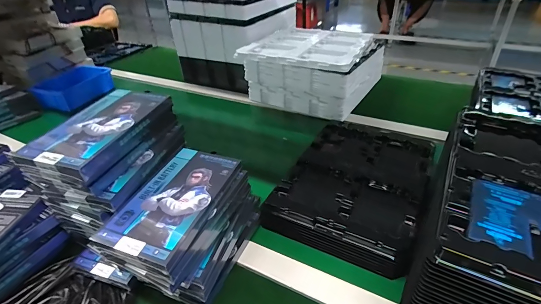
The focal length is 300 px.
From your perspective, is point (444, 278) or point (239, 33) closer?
point (444, 278)

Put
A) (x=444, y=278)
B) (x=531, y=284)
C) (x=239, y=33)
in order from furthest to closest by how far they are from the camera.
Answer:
(x=239, y=33) → (x=444, y=278) → (x=531, y=284)

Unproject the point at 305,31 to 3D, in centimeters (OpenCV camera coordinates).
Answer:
(10.8, -37.6, 94.2)

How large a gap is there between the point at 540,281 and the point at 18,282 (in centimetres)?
53.5

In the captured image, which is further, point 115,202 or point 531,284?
point 115,202

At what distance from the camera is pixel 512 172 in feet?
1.026

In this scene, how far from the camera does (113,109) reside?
40.5 centimetres

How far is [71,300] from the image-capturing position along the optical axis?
39.1 centimetres

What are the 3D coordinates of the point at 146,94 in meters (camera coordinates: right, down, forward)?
(-0.182, -0.085, 0.443)

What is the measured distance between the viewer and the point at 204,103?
983 millimetres

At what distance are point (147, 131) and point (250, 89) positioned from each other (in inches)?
19.21

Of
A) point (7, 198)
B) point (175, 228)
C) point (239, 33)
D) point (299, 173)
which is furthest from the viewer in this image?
point (239, 33)

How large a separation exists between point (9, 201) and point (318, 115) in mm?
610

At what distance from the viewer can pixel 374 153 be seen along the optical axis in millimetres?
552

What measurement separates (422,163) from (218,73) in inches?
25.90

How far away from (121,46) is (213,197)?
130.7 cm

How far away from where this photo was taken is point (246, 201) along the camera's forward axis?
0.455m

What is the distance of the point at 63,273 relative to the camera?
41.1 centimetres

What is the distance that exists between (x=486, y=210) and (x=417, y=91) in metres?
0.796

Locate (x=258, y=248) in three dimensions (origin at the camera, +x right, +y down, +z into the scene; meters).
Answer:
(-0.019, 0.148, 0.463)

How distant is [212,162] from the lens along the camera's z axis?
0.405m

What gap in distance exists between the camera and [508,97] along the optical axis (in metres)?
0.678

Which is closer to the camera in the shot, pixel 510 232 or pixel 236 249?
pixel 510 232
